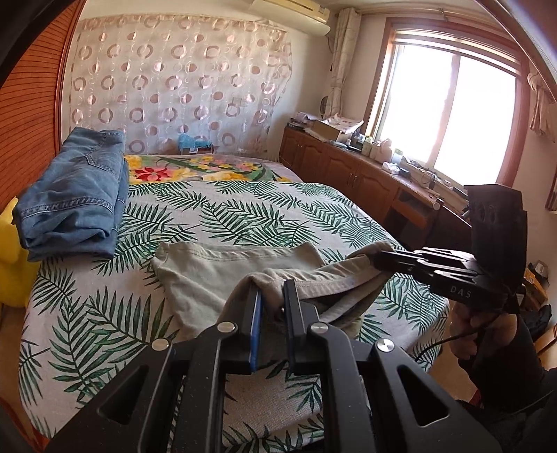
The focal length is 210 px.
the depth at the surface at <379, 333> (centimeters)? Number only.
22.9
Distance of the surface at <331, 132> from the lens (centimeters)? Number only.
172.3
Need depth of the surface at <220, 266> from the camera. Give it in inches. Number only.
9.7
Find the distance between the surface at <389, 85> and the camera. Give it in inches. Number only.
56.5
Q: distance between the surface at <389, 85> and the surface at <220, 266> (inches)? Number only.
86.1
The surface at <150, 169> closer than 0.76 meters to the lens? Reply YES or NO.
NO
